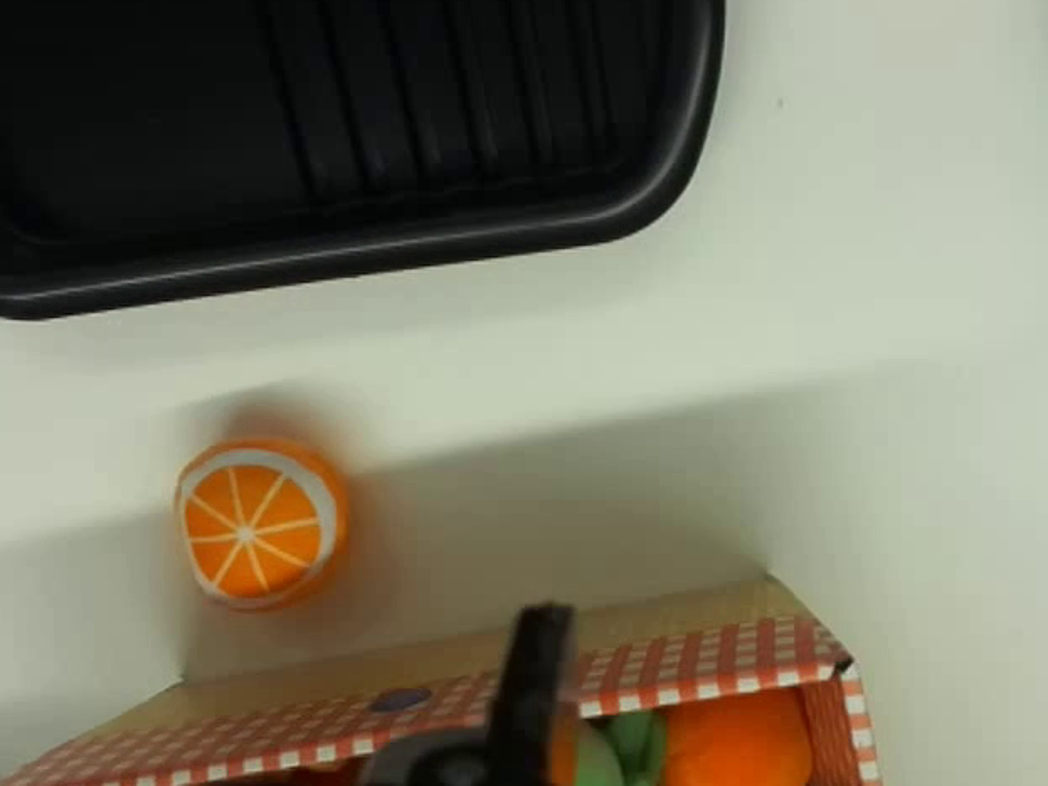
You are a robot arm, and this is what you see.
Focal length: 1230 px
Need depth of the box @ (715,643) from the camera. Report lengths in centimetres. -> around 35.3 centimetres
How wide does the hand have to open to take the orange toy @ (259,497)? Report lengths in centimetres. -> around 5.1 centimetres
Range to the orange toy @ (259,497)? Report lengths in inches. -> around 14.8 inches
